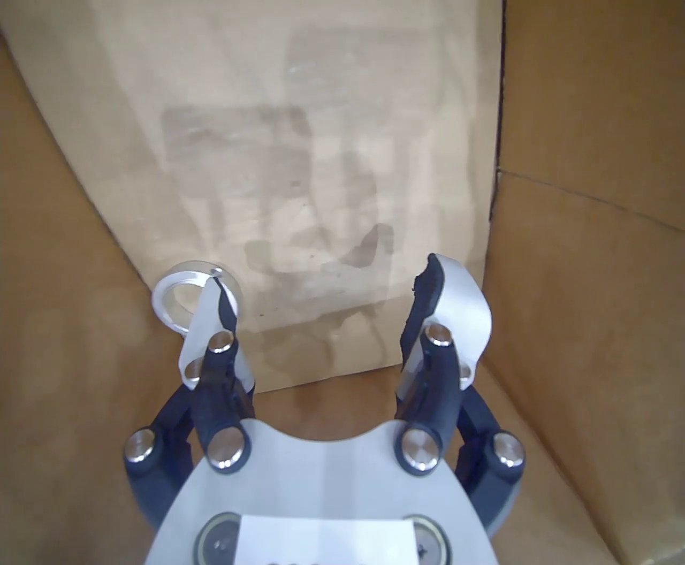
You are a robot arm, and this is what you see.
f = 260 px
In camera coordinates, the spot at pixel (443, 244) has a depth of 15.9 cm.
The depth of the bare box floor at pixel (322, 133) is 12.2 cm.
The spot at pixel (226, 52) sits 10.2 cm from the camera.
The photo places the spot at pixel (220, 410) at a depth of 6.9 cm.
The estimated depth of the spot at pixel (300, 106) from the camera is 11.5 cm.
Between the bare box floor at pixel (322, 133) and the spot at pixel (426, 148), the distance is 5.4 cm.
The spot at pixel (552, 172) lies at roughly 10.6 cm from the camera.
